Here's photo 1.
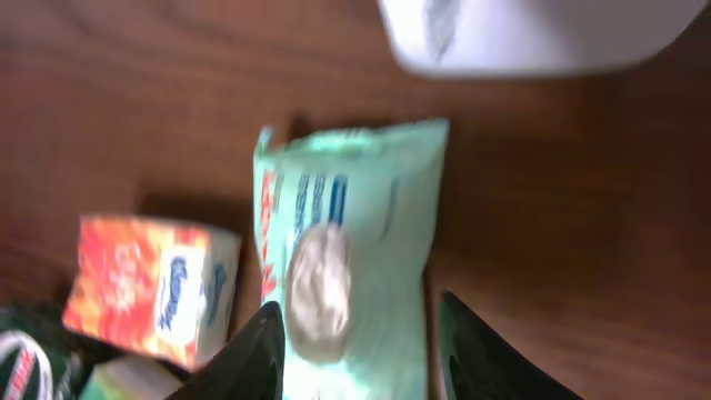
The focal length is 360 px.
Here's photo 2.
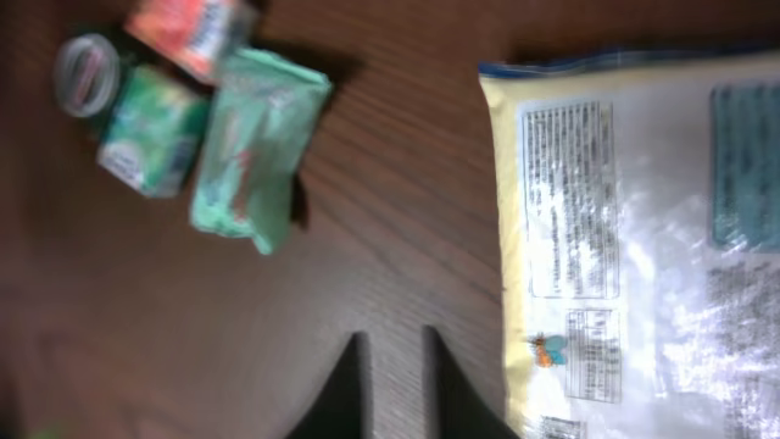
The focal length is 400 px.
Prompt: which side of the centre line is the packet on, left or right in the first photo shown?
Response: left

